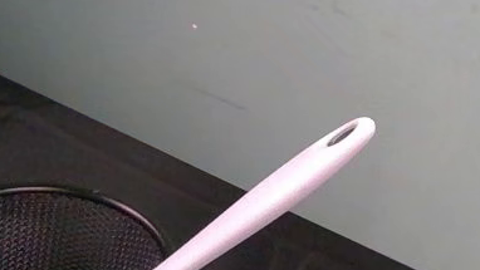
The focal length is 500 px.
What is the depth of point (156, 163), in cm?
43.2
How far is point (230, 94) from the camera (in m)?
0.749
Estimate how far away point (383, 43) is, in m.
0.656
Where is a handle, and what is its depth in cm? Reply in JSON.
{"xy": [321, 161], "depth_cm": 15.0}
